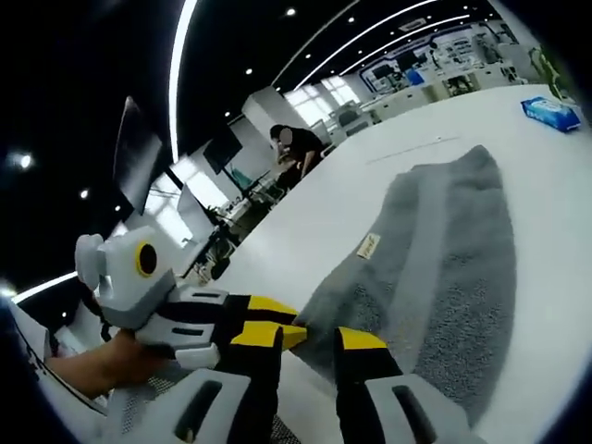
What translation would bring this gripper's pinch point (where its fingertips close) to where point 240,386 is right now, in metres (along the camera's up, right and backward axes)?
(0.002, -0.034, 0.076)

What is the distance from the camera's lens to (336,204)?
43.9 centimetres

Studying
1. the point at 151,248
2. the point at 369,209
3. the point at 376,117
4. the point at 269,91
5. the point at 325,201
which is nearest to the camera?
the point at 151,248

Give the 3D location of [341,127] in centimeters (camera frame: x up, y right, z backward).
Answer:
(148.2, 51.4, -232.7)

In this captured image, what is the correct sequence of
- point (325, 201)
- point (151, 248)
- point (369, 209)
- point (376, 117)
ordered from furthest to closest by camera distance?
point (376, 117), point (325, 201), point (369, 209), point (151, 248)

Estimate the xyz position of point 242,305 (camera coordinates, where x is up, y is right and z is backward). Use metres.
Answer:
(-0.056, -0.049, -0.146)

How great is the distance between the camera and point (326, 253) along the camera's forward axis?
313 millimetres

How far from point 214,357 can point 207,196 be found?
4.286m

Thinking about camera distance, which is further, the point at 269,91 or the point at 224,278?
the point at 269,91

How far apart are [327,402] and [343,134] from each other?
2784 mm

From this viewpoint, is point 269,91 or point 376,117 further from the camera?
point 269,91

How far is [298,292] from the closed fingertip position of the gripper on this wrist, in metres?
0.158

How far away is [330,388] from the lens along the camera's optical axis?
0.136 metres

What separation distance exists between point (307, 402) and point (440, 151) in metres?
0.469

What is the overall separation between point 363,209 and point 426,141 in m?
0.274

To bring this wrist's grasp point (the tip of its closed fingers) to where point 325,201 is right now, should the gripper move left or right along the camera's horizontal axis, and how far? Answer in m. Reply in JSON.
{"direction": "right", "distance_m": 0.044}

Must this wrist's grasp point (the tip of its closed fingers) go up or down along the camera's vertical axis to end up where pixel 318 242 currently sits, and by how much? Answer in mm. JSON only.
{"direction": "up", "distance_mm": 43}

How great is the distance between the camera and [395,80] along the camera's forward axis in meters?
3.326

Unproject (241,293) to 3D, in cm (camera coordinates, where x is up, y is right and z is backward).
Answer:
(-12.8, -13.7, -40.6)

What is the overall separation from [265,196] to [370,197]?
1.917 meters

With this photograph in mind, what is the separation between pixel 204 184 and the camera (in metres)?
3.734

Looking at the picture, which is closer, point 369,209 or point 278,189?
point 369,209

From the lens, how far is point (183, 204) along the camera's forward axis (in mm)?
812

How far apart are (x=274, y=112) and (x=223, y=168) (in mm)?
2271

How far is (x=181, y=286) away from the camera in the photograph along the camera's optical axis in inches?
6.22

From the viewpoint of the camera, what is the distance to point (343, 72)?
464.6 centimetres

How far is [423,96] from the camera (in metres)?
1.541
